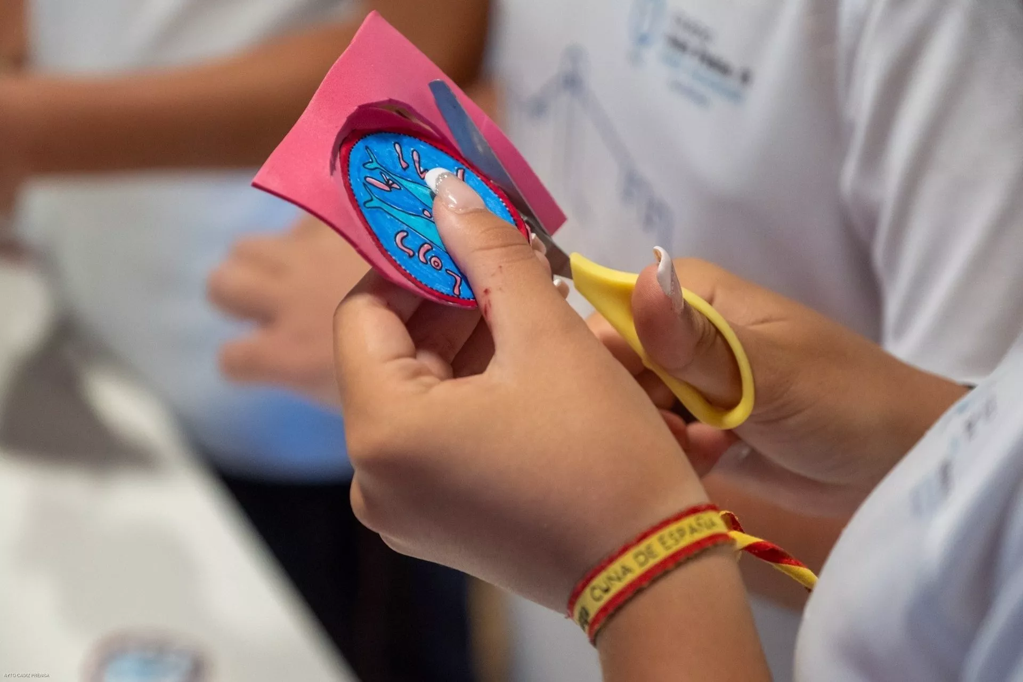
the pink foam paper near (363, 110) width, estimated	7.0 centimetres
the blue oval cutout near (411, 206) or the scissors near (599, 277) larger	the scissors
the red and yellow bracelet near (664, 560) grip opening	1.2 centimetres
